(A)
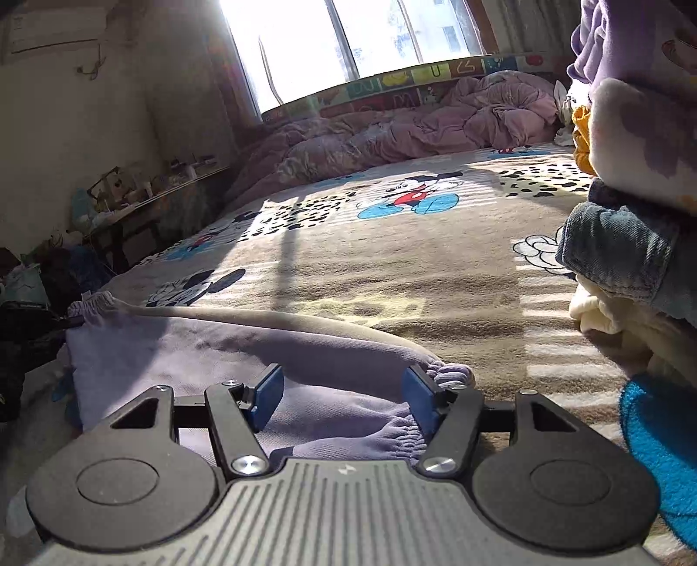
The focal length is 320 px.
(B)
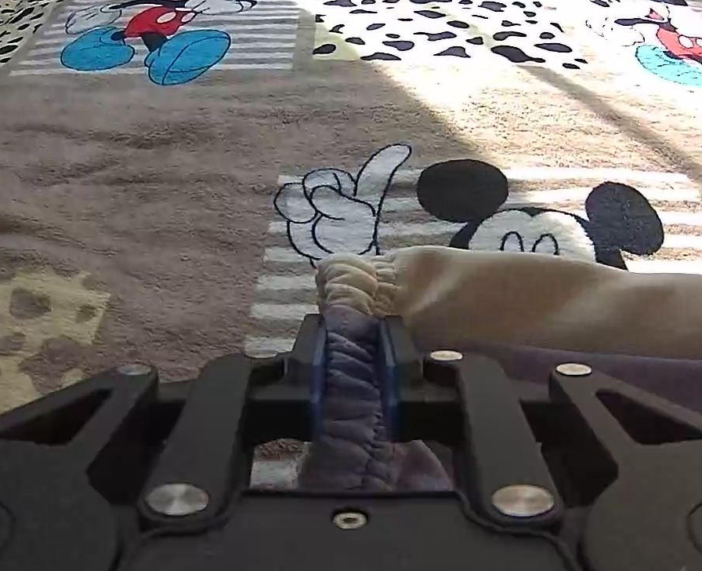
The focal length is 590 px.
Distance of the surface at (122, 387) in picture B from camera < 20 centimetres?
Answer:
yes
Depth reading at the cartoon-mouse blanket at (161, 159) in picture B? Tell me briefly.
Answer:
The camera is 38.1 centimetres from the cartoon-mouse blanket at (161, 159) in picture B.
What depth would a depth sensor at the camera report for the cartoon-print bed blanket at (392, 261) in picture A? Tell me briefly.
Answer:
Looks like 34.2 centimetres.
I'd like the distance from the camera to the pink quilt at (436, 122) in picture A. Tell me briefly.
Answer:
It's 112.0 centimetres away.
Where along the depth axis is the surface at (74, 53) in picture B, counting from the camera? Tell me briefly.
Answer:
I'd say 50.1 centimetres.
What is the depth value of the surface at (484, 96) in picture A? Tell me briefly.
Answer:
I'd estimate 103.0 centimetres.
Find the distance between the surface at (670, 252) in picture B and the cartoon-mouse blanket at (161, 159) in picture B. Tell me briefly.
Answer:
Estimated: 33.9 centimetres.
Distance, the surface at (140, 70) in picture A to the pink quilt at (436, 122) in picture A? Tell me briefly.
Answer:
Roughly 213.7 centimetres.
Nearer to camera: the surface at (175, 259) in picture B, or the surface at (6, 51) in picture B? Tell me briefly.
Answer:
I'd say the surface at (175, 259) in picture B.
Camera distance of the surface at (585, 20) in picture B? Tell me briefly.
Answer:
Around 57.8 centimetres.
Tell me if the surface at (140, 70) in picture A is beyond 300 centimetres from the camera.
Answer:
no
